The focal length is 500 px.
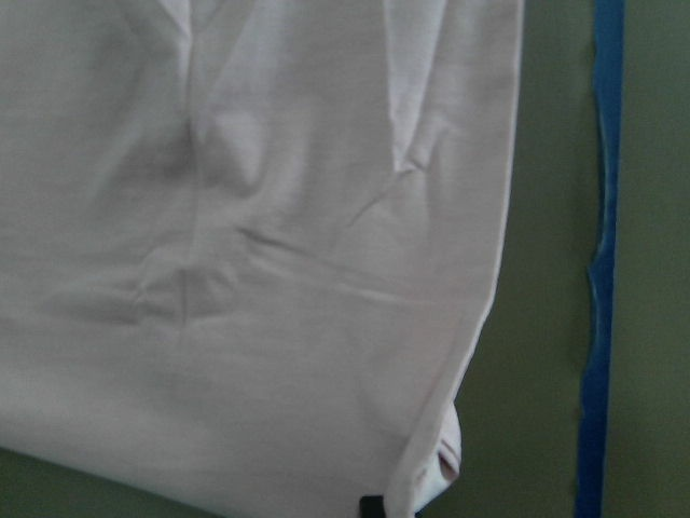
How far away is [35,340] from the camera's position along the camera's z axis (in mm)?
208

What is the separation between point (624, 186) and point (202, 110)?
0.15 meters

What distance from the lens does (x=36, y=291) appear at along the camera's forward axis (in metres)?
0.20

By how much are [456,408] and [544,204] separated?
0.08 m

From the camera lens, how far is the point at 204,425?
199 millimetres

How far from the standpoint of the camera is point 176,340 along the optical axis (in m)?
0.20

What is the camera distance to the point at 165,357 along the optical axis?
0.20 meters

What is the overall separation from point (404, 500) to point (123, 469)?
0.12 metres

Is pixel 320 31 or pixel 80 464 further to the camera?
pixel 80 464

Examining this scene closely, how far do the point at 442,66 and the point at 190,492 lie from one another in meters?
0.19

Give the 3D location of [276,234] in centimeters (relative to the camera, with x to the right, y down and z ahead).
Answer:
(-2.6, -0.9, 18.9)

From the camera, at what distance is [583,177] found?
6.79 inches

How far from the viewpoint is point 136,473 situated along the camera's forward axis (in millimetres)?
207

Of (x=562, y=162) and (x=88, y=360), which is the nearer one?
(x=562, y=162)

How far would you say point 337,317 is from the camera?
0.19 meters

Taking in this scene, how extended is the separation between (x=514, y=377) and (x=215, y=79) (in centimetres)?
15.6

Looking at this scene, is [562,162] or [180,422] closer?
[562,162]

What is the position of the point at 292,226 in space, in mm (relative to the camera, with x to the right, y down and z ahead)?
(-20, -12, 188)

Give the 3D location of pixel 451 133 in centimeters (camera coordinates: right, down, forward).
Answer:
(3.7, -4.4, 17.7)

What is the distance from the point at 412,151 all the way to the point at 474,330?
0.230ft

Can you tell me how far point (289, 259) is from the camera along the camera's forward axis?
0.19 meters
